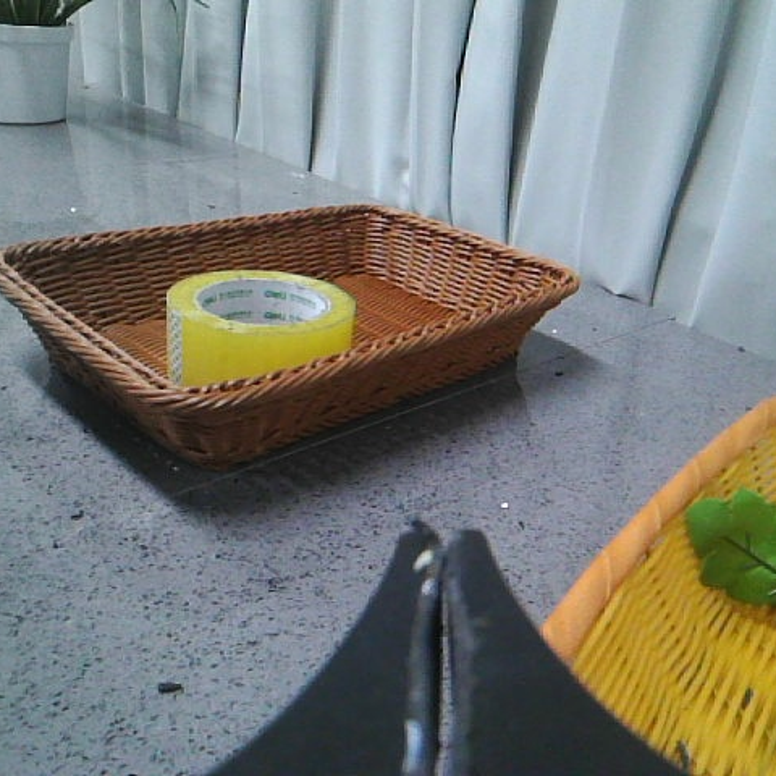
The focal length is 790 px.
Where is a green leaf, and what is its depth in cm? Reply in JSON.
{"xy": [746, 540], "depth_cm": 34.6}
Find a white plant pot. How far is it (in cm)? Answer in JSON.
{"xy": [8, 80], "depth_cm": 107.8}
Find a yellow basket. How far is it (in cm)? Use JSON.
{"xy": [699, 670], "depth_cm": 31.6}
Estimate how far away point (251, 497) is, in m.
0.404
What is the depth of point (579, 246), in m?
0.780
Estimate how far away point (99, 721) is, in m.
0.276
